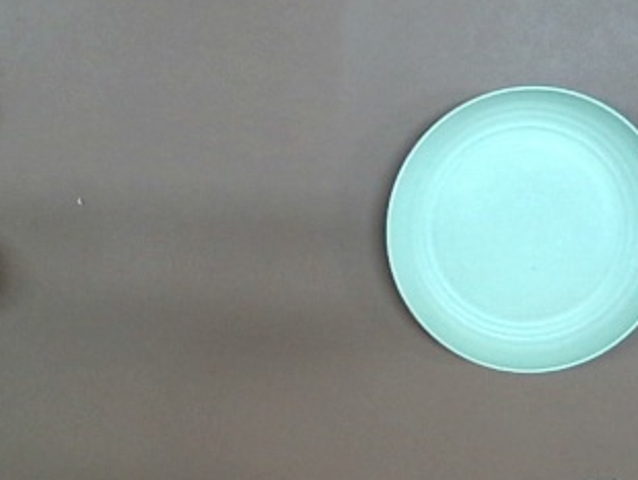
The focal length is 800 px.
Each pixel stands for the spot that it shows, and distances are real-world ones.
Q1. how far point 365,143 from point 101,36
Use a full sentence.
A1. The estimated distance from point 101,36 to point 365,143 is 0.229 m.

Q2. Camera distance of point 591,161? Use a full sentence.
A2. The range from the camera to point 591,161 is 0.609 m.

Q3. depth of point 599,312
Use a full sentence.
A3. The distance from the camera to point 599,312 is 0.620 m.

